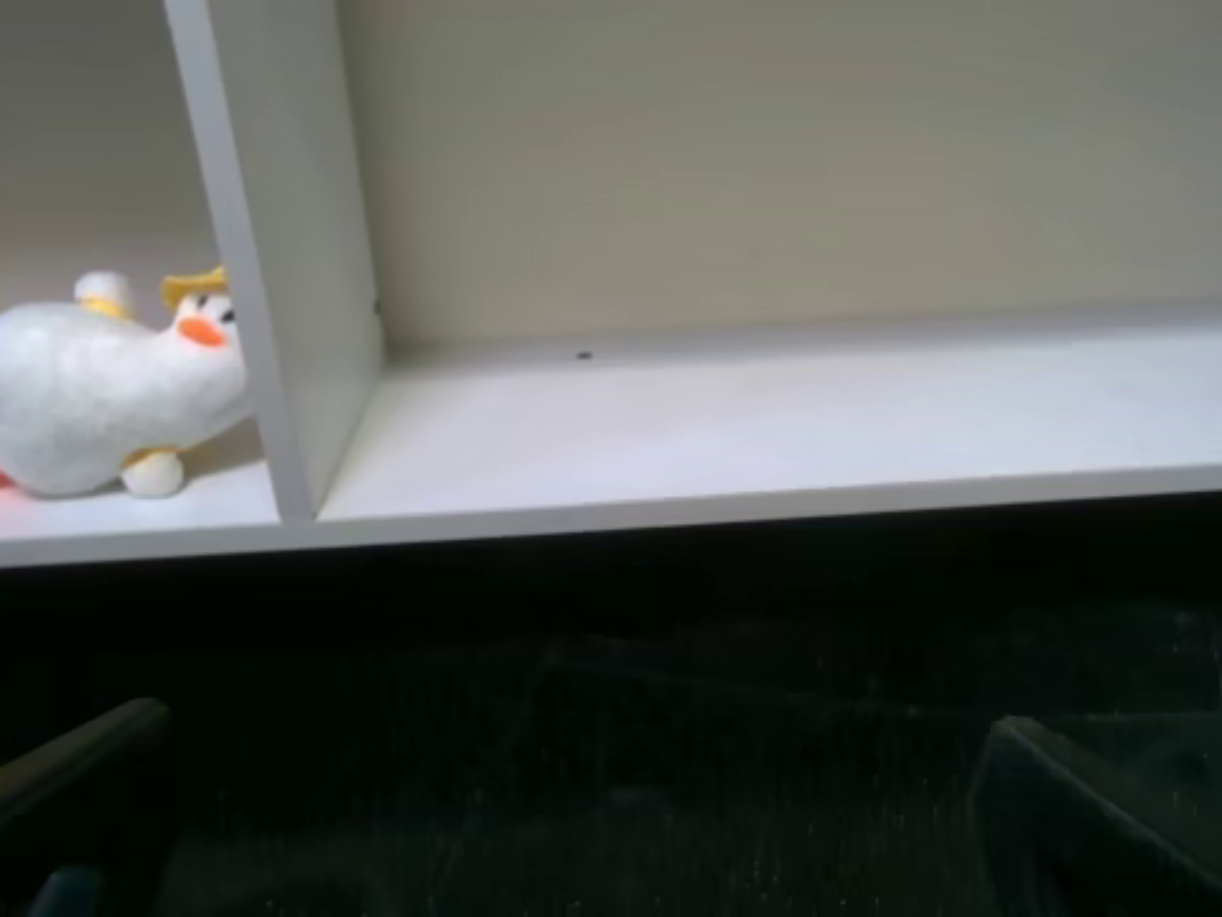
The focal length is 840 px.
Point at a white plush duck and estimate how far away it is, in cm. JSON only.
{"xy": [100, 393], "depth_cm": 31.5}
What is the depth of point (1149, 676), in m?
0.346
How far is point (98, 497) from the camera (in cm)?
33.8
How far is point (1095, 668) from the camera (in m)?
0.351
